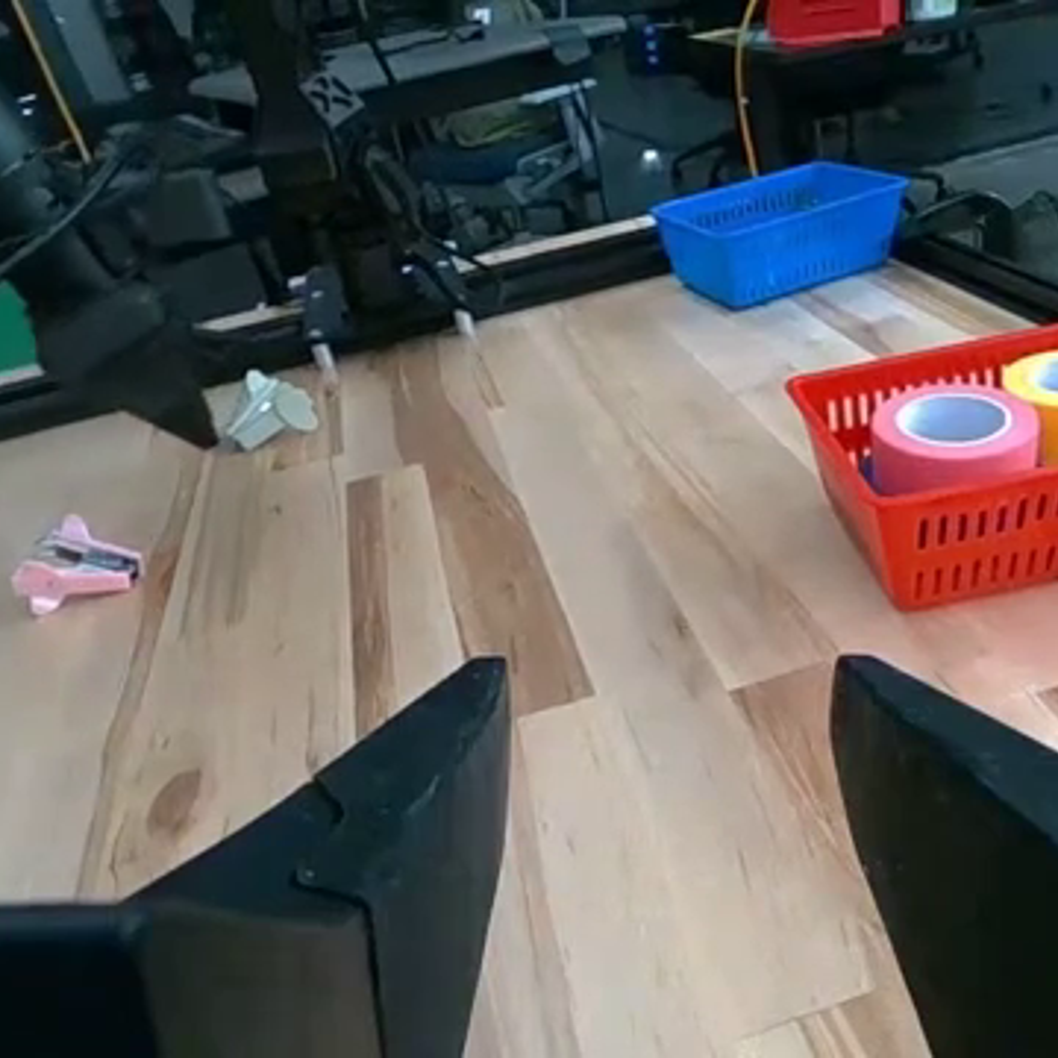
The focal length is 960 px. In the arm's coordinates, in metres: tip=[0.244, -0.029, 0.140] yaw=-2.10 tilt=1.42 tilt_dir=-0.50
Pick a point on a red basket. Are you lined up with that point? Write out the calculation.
Red basket: pixel (965, 542)
Where the gripper would land if lowered straight down: below the image
Offset right in the image: about 0.102 m
Offset up in the image: about 0.207 m
Image right, in the arm's axes = (cos(yaw), sin(yaw)) = (cos(-2.10), sin(-2.10)) = (-0.505, -0.863)
Image up, in the arm's axes = (-sin(yaw), cos(yaw)) = (0.863, -0.505)
Move = offset right * image right + offset up * image up = 0.102 * (-0.505, -0.863) + 0.207 * (0.863, -0.505) = (0.127, -0.193) m
Goal = tip + move = (0.244, -0.029) + (0.127, -0.193) = (0.371, -0.222) m
Length of the move = sqrt(0.127^2 + (-0.193)^2) = 0.231 m
Lined up (within 0.02 m)? 0.231 >= 0.02, so no
